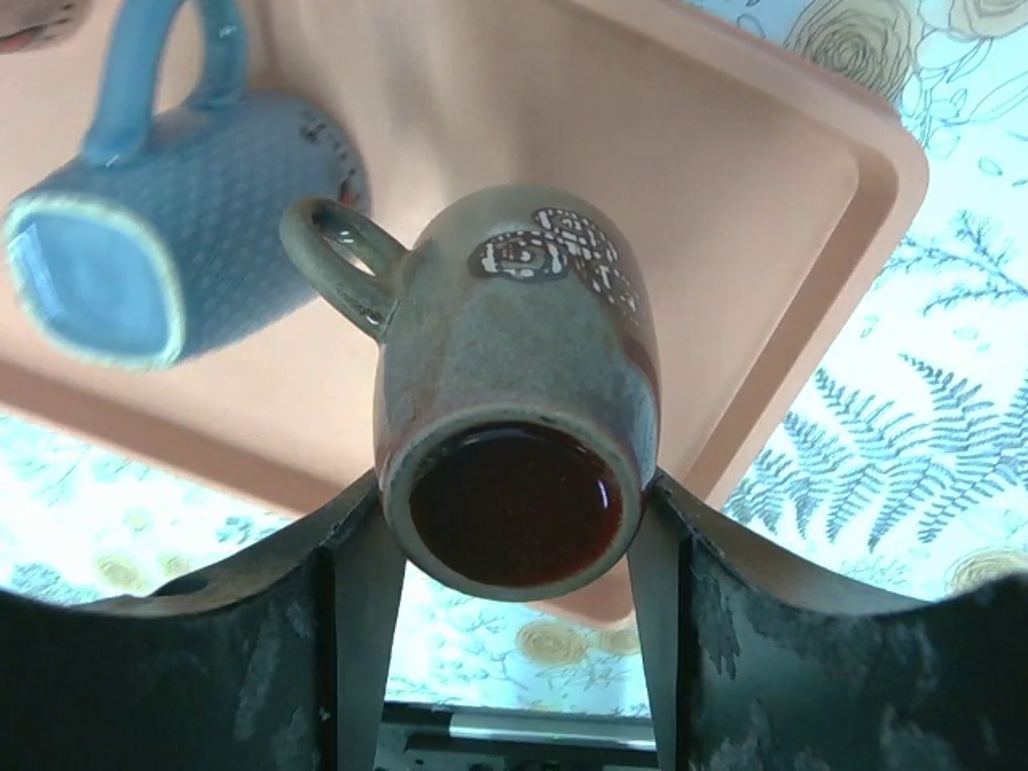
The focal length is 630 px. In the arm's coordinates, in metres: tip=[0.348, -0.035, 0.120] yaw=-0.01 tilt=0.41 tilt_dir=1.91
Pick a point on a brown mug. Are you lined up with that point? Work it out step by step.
Brown mug: pixel (524, 344)
Going straight down, the gripper lands at: (512, 474)
Offset right in the image: about 0.008 m
Offset up in the image: about 0.045 m
Image right, in the arm's axes = (cos(yaw), sin(yaw)) = (cos(-0.01), sin(-0.01)) = (1.000, -0.010)
Image up, in the arm's axes = (-sin(yaw), cos(yaw)) = (0.010, 1.000)
Move = offset right * image right + offset up * image up = 0.008 * (1.000, -0.010) + 0.045 * (0.010, 1.000) = (0.008, 0.045) m
Target = tip + move = (0.348, -0.035) + (0.008, 0.045) = (0.356, 0.010) m
Length of the move = sqrt(0.008^2 + 0.045^2) = 0.046 m
Lined up (within 0.02 m)? 0.046 >= 0.02, so no
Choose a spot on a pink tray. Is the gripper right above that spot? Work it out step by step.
Pink tray: pixel (481, 97)
Going straight down, the gripper lands at: (512, 474)
Offset right in the image: about -0.024 m
Offset up in the image: about 0.077 m
Image right, in the arm's axes = (cos(yaw), sin(yaw)) = (cos(-0.01), sin(-0.01)) = (1.000, -0.010)
Image up, in the arm's axes = (-sin(yaw), cos(yaw)) = (0.010, 1.000)
Move = offset right * image right + offset up * image up = -0.024 * (1.000, -0.010) + 0.077 * (0.010, 1.000) = (-0.023, 0.077) m
Target = tip + move = (0.348, -0.035) + (-0.023, 0.077) = (0.325, 0.042) m
Length of the move = sqrt((-0.023)^2 + 0.077^2) = 0.080 m
Lined up (within 0.02 m)? 0.080 >= 0.02, so no
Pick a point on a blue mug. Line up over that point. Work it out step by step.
Blue mug: pixel (179, 227)
Going straight down, the gripper lands at: (512, 474)
Offset right in the image: about -0.078 m
Offset up in the image: about 0.054 m
Image right, in the arm's axes = (cos(yaw), sin(yaw)) = (cos(-0.01), sin(-0.01)) = (1.000, -0.010)
Image up, in the arm's axes = (-sin(yaw), cos(yaw)) = (0.010, 1.000)
Move = offset right * image right + offset up * image up = -0.078 * (1.000, -0.010) + 0.054 * (0.010, 1.000) = (-0.077, 0.055) m
Target = tip + move = (0.348, -0.035) + (-0.077, 0.055) = (0.271, 0.020) m
Length of the move = sqrt((-0.077)^2 + 0.055^2) = 0.095 m
Lined up to begin with (within 0.02 m)? 0.095 >= 0.02, so no
